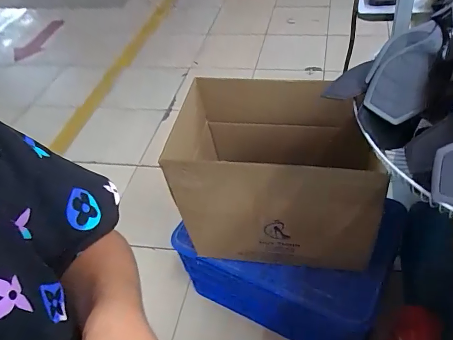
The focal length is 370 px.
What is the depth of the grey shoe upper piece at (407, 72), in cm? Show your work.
Edges: (422, 23), (396, 125)
Physical span ≈ 13.5 cm
Apparent span = √((422 − 396)² + (125 − 23)²) = 105 px
Depth = focal length × physical span ÷ apparent span = 370 × 13.5 ÷ 105 = 47.6 cm
